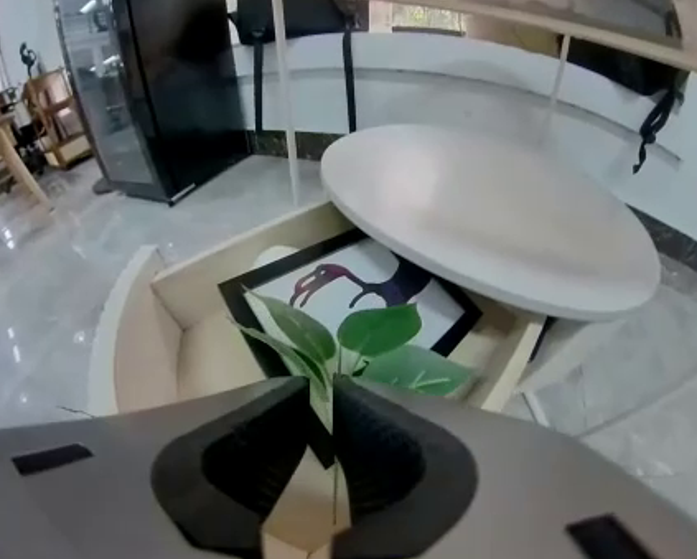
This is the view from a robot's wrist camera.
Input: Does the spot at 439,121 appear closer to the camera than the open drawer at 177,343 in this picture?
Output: No.
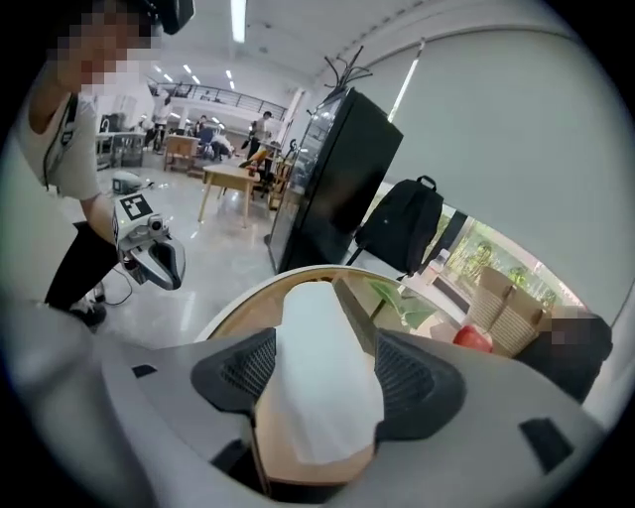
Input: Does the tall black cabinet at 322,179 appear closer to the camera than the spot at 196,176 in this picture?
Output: Yes.
